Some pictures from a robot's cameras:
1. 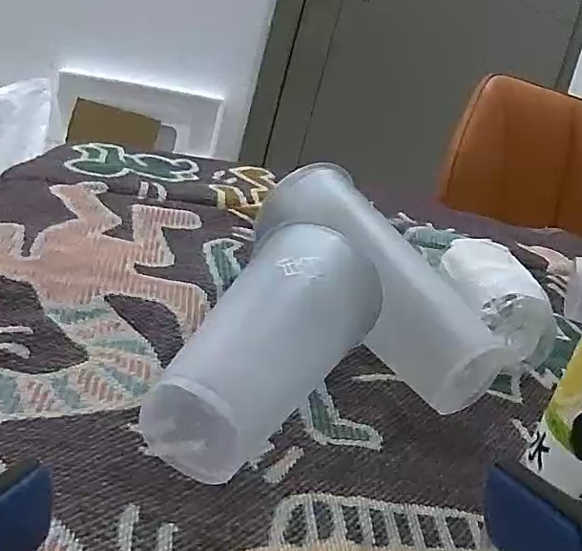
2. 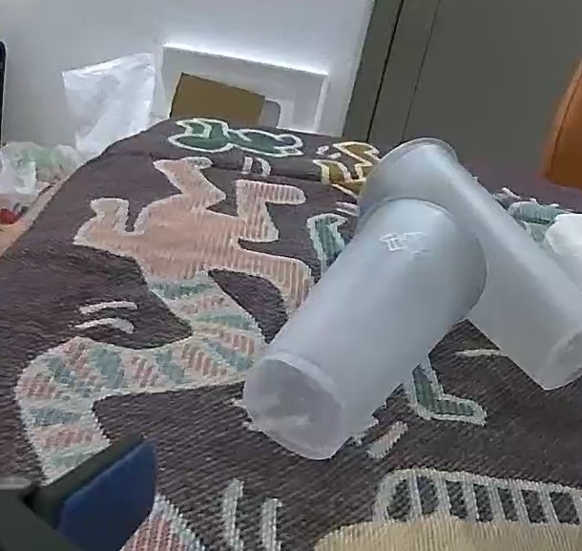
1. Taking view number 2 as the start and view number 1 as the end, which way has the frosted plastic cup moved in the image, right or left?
left
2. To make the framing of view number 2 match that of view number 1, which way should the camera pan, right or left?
right
